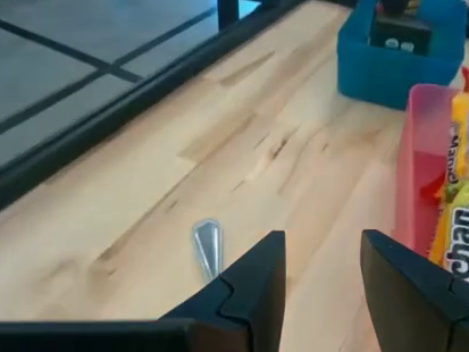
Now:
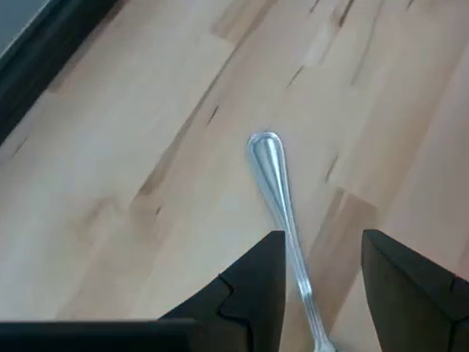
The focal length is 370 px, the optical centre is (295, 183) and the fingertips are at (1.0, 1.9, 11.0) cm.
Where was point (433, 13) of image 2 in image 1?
[340, 154]
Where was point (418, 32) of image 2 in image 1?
[329, 165]
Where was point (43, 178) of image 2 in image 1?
[18, 245]
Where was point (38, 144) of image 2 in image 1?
[21, 221]
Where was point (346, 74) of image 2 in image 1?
[275, 187]
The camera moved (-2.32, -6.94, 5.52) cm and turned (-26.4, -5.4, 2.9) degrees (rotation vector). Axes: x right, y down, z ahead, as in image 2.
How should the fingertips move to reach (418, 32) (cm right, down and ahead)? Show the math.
Same point in image 1: (329, 165)
Lens distortion: small
Without the rotation = (329, 165) rotated by (26.4, 5.4, -2.9) degrees = (367, -29)
Parallax in y = -29 - 32 = -61 px
Pixels from centre = -29 - 183 = -212 px
Depth = (focal length * move down - pixels from centre * move ahead) / parallax = (370 * (-6.94) - (-212) * 5.52) / (-61) = (-2567.8 - (-1170.24)) / (-61) = -1397.56 / (-61) = 22.9 cm
Right of the camera = (x - centre x) * depth / focal length = (418 - 295) * 22.9 / 370 = 7.6 cm
Down from the camera = (y - centre y) * depth / focal length = (32 - 183) * 22.9 / 370 = -9.3 cm
Offset = (right, down, depth) - fingertips = (7.6, -9.3, 22.9) - (1.0, 1.9, 11.0) = (6.6, -11.2, 11.9) cm
Between the fingers? no
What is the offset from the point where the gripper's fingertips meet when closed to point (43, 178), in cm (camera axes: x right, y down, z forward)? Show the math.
Same point in image 1: (18, 245)
Lens distortion: small
Without the rotation = (18, 245) rotated by (26.4, 5.4, -2.9) degrees = (63, 85)
Parallax in y = 85 - 178 = -93 px
Pixels from centre = 85 - 183 = -98 px
Depth = (focal length * move down - pixels from centre * move ahead) / parallax = (370 * (-6.94) - (-98) * 5.52) / (-93) = (-2567.8 - (-540.96)) / (-93) = -2026.84 / (-93) = 21.8 cm
Right of the camera: about -15.0 cm
Down from the camera: about -0.3 cm
Offset = (right, down, depth) - fingertips = (-15.0, -0.3, 21.8) - (1.0, 1.9, 11.0) = (-16.0, -2.2, 10.8) cm
Between the fingers? no
